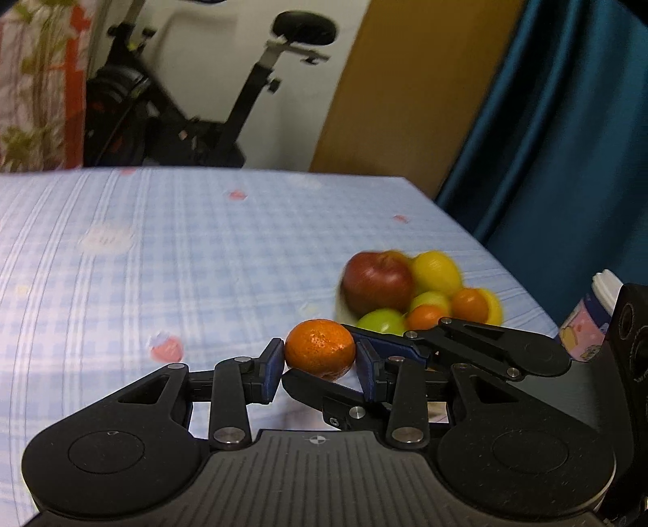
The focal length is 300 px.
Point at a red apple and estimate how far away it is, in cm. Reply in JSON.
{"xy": [376, 280], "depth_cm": 24.7}
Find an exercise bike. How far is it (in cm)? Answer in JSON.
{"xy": [136, 125], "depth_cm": 87.2}
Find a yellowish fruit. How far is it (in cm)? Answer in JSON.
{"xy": [435, 271], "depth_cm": 30.0}
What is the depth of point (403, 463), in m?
0.05
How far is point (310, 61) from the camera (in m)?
0.78
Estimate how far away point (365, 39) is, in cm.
48.0
